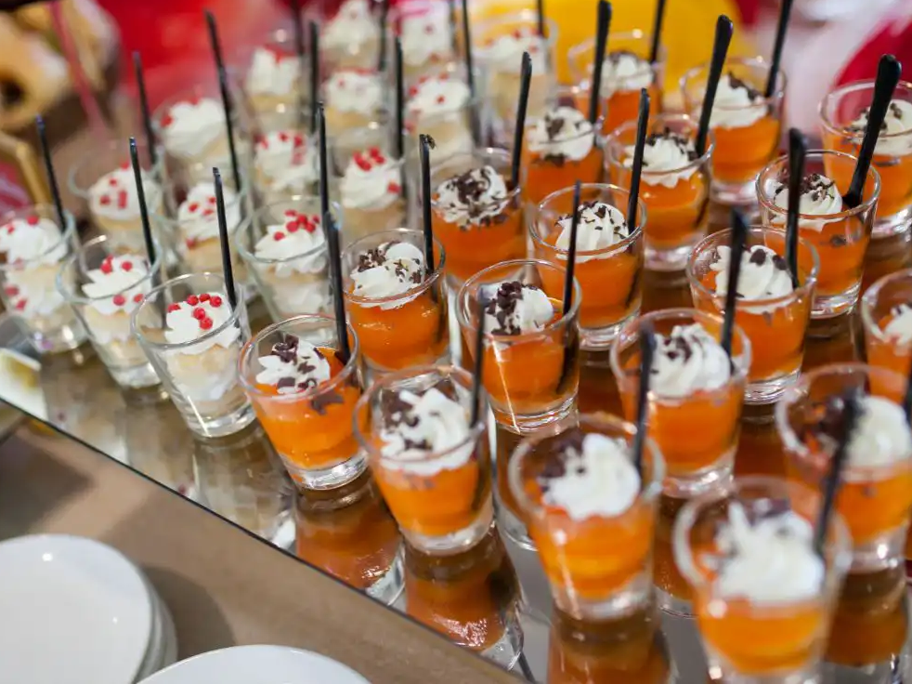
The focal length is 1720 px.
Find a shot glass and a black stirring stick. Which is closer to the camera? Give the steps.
Shot glass: pixel (867, 453), depth ≈ 53.5 cm
Black stirring stick: pixel (224, 95), depth ≈ 74.2 cm
Compare the depths: 53.5 < 74.2
Answer: shot glass
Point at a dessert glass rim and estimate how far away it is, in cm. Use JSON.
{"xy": [734, 493], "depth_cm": 53.3}
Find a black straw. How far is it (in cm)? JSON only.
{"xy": [794, 202], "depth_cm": 58.2}
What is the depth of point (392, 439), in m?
0.577
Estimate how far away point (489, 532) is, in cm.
60.8
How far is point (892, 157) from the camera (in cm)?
67.3
